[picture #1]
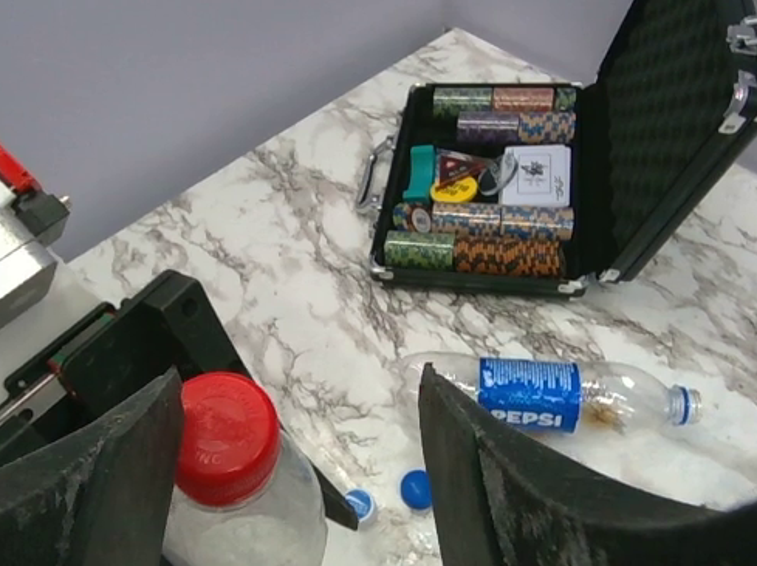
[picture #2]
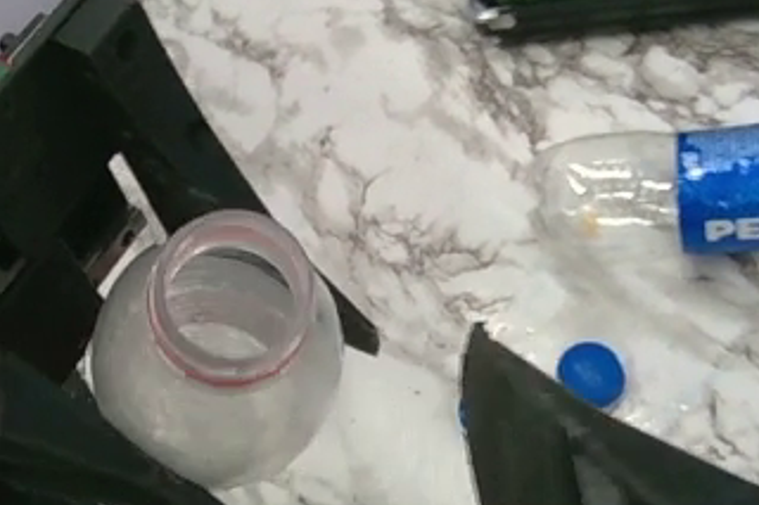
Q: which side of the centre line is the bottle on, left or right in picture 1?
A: right
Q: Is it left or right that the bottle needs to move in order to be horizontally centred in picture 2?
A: right
